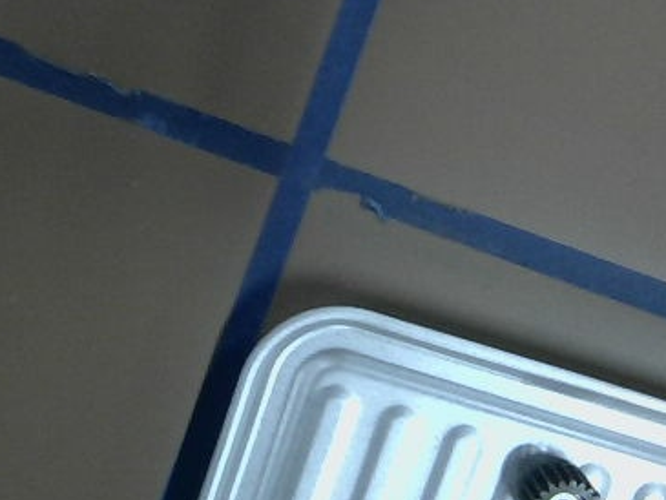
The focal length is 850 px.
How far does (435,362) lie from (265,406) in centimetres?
5.1

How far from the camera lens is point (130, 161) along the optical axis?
23.7 centimetres

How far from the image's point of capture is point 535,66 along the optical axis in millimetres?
239

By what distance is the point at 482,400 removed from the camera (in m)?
0.249

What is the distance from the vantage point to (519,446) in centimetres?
25.2

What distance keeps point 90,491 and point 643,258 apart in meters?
0.176

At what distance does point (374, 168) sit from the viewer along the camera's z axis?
9.48 inches

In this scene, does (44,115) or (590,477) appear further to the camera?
(590,477)

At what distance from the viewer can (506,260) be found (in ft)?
0.808

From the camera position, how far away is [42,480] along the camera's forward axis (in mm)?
249

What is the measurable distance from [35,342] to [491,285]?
13.3 centimetres

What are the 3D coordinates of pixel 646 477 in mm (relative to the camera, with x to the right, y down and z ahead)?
(93, 68, 255)

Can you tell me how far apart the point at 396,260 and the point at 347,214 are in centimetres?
1.9

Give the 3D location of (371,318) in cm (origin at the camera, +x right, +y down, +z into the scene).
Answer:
(1.1, 1.9, 23.5)

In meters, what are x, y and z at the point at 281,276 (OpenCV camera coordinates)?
(-0.015, 0.008, 0.244)

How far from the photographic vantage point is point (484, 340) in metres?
0.249

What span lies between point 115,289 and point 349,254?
0.223 ft

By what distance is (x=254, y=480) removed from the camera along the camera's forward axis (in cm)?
24.9

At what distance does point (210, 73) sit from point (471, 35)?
7.3cm
